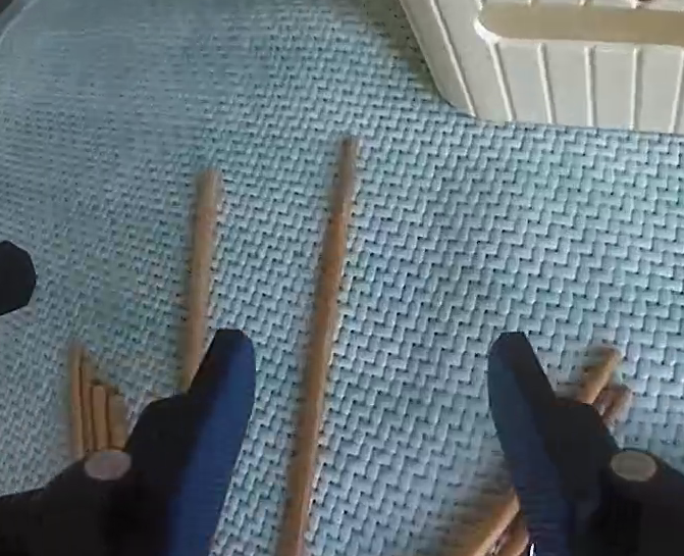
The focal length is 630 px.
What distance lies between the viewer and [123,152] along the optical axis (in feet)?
0.988

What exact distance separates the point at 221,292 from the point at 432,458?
107 mm

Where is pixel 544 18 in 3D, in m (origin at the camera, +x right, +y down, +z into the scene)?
(0.059, -0.074, 0.164)

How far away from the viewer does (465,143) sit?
233mm

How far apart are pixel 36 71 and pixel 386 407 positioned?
307mm

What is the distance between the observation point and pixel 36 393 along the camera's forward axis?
10.72 inches

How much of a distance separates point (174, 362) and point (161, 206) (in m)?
0.075

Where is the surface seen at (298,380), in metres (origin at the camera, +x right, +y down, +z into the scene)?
(-0.016, 0.037, 0.227)

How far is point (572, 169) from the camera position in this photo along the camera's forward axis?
21.2cm

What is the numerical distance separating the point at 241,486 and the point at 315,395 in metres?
0.045

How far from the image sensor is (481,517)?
186mm

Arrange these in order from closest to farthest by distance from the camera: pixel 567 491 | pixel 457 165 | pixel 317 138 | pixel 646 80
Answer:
pixel 567 491
pixel 646 80
pixel 457 165
pixel 317 138

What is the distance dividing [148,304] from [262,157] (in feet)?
0.266

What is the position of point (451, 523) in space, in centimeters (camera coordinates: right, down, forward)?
(3.4, 8.0, 19.0)

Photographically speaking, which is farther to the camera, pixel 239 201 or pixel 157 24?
pixel 157 24

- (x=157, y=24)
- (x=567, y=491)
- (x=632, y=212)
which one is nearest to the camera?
(x=567, y=491)

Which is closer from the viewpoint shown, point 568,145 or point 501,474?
point 501,474

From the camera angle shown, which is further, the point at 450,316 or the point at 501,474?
the point at 450,316

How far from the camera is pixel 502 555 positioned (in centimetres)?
17.6

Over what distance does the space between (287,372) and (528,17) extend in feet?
0.484

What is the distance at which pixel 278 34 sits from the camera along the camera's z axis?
281 millimetres

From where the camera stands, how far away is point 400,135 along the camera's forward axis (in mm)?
245

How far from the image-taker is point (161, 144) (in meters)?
0.293
